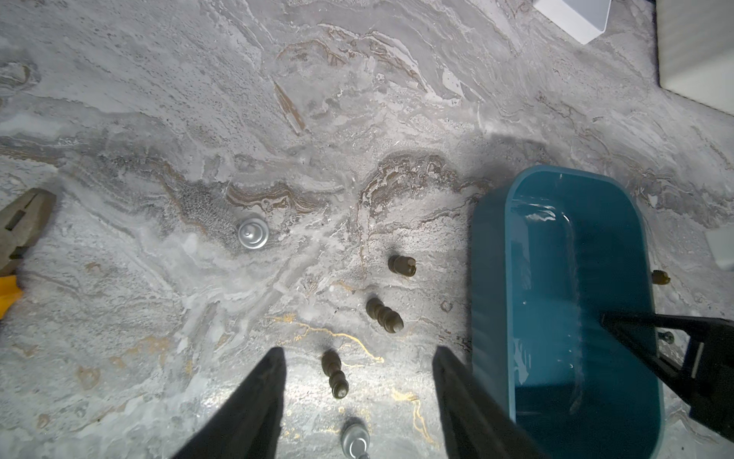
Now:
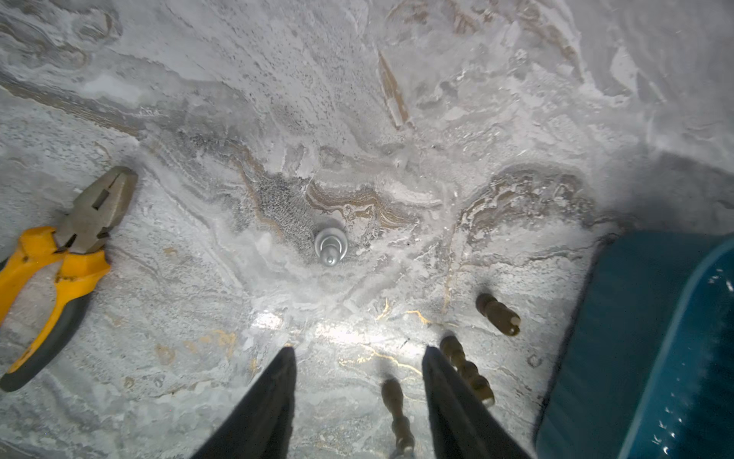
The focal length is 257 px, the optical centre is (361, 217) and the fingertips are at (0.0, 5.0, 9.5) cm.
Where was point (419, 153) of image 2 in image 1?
[318, 152]
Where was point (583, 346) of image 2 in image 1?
[476, 285]
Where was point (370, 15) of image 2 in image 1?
[263, 56]
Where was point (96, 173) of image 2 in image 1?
[9, 201]
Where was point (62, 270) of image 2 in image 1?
out of view
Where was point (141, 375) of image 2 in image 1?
[58, 408]
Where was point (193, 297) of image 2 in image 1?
[119, 308]
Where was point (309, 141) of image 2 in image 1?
[224, 152]
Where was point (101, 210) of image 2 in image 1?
[15, 230]
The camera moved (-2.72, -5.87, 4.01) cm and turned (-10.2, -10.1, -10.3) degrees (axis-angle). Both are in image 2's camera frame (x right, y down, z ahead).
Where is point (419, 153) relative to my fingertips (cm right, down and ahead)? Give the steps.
Same point in image 1: (318, 152)
Lens distortion: small
Without the rotation = (318, 152) rotated by (10.2, 10.1, 10.3) degrees = (379, 99)
Parallax in y = 99 - 153 = -54 px
Pixels from centre = 99 - 217 = -118 px
Depth = (focal length × move down - pixels from centre × move ahead) / parallax = (257 × (-5.87) - (-118) × 4.01) / (-54) = (-1508.59 - (-473.18)) / (-54) = -1035.41 / (-54) = 19.2 cm
Right of the camera ≈ 4.4 cm
Down from the camera ≈ -4.4 cm
Offset = (right, down, depth) - fingertips = (4.4, -4.4, 19.2) - (0.0, 5.0, 9.5) = (4.4, -9.4, 9.7) cm
Would the fingertips close on that exact spot? no
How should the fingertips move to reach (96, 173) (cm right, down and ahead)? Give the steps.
Same point in image 1: (9, 201)
Lens distortion: small
Without the rotation = (9, 201) rotated by (10.2, 10.1, 10.3) degrees = (114, 111)
Parallax in y = 111 - 173 = -62 px
Pixels from centre = 111 - 217 = -106 px
Depth = (focal length × move down - pixels from centre × move ahead) / parallax = (257 × (-5.87) - (-106) × 4.01) / (-62) = (-1508.59 - (-425.06)) / (-62) = -1083.53 / (-62) = 17.5 cm
Right of the camera ≈ -18.1 cm
Down from the camera ≈ -2.7 cm
Offset = (right, down, depth) - fingertips = (-18.1, -2.7, 17.5) - (0.0, 5.0, 9.5) = (-18.1, -7.7, 8.0) cm
Would the fingertips close on that exact spot? no
